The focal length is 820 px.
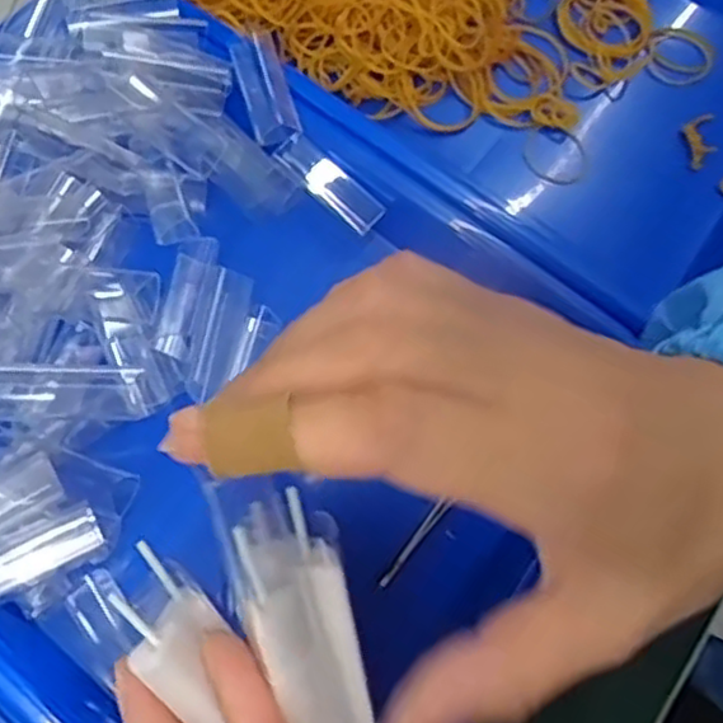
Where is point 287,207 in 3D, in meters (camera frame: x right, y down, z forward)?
(-0.033, -0.069, 0.359)

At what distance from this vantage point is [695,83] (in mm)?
428

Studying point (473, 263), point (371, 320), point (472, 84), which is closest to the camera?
point (371, 320)

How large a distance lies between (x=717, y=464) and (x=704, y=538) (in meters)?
0.018

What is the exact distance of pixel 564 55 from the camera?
1.375 feet

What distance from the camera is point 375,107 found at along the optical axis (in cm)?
39.0

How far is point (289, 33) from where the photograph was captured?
389 millimetres

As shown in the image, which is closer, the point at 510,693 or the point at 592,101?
the point at 510,693

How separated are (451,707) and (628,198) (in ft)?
0.875

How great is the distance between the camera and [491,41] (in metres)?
0.406

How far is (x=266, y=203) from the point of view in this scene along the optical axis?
357mm

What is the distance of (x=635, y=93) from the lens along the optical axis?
0.422m

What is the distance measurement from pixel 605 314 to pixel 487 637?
17.9 centimetres

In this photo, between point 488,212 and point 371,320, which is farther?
point 488,212

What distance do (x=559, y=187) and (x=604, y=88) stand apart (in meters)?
0.069

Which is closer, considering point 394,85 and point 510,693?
point 510,693

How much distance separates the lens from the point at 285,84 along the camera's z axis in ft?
1.167

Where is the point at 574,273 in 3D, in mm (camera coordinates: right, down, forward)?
(87, -39, 356)

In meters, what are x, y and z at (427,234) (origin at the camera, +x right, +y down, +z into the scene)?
(0.028, -0.057, 0.361)

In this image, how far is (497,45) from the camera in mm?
408

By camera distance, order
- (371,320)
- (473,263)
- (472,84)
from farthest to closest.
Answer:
(472,84), (473,263), (371,320)

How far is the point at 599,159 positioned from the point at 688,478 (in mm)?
237

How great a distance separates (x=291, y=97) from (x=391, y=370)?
8.07 inches
